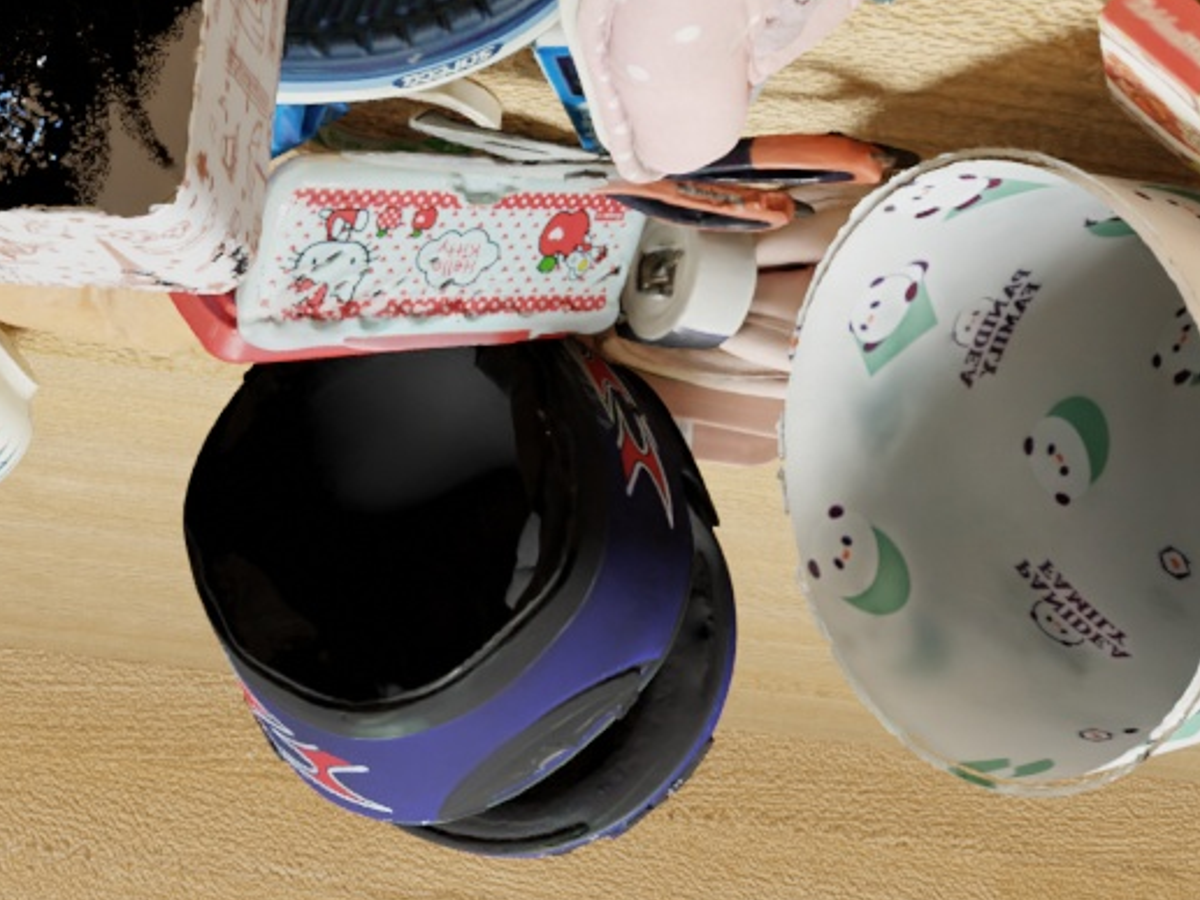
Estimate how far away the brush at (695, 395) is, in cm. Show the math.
Edges: (593, 345), (785, 377)
True size across the line of sight ≈ 10.6 cm
Apparent size = √((785 - 593)² + (377 - 345)²) = 195 px
Focal length ≈ 2130 px
Depth = focal length × true size / apparent size = 2130 × 10.6 / 195 = 115.8 cm
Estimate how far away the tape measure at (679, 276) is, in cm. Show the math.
Edges: (624, 286), (756, 286)
True size across the line of sight ≈ 5.8 cm
Apparent size = 756 - 624 = 132 px
Depth = focal length × true size / apparent size = 2130 × 5.8 / 132 = 93.6 cm
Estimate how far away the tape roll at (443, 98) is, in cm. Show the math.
Edges: (304, 145), (503, 122)
True size across the line of sight ≈ 8.2 cm
Apparent size = √((503 - 304)² + (145 - 122)²) = 200 px
Depth = focal length × true size / apparent size = 2130 × 8.2 / 200 = 87.3 cm
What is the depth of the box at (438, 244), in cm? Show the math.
Edges: (179, 295), (632, 262)
True size across the line of sight ≈ 18.9 cm
Apparent size = √((632 - 179)² + (295 - 262)²) = 454 px
Depth = focal length × true size / apparent size = 2130 × 18.9 / 454 = 88.7 cm
